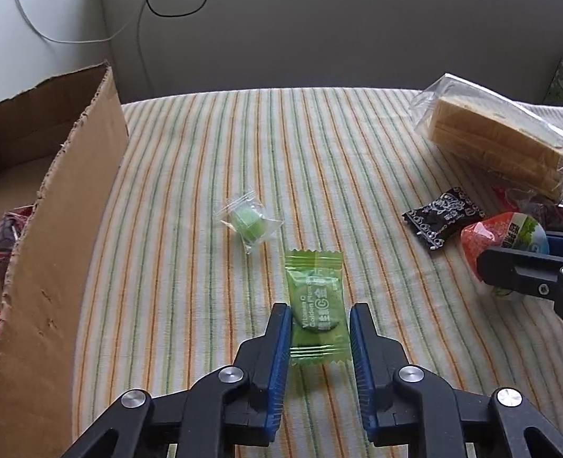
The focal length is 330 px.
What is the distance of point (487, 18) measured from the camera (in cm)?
50.7

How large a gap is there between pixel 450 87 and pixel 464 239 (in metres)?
0.10

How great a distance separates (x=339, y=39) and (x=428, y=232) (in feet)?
1.83

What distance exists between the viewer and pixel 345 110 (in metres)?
0.25

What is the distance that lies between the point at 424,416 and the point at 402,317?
82 mm

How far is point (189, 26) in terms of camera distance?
52.6 centimetres

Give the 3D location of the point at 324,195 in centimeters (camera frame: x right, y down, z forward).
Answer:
(2.5, -2.0, 18.7)

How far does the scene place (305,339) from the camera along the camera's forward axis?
117 millimetres

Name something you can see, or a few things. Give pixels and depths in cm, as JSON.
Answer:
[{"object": "green sweet", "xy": [248, 222], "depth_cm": 16.1}, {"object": "cloth", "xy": [274, 143], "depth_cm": 21.9}, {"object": "flat green candy packet", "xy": [315, 306], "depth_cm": 12.1}, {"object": "open cardboard box", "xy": [58, 217], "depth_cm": 11.8}]

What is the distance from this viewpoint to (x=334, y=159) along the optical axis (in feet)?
0.68

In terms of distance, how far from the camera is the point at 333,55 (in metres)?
0.60

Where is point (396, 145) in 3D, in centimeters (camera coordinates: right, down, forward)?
(8.2, -6.1, 21.9)

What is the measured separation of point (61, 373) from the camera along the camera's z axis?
105 millimetres

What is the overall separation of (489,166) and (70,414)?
260mm

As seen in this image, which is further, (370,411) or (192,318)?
(192,318)

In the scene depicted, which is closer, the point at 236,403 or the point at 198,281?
the point at 236,403

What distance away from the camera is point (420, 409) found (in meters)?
0.06

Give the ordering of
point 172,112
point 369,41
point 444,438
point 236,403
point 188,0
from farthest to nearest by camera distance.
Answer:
1. point 369,41
2. point 188,0
3. point 172,112
4. point 236,403
5. point 444,438
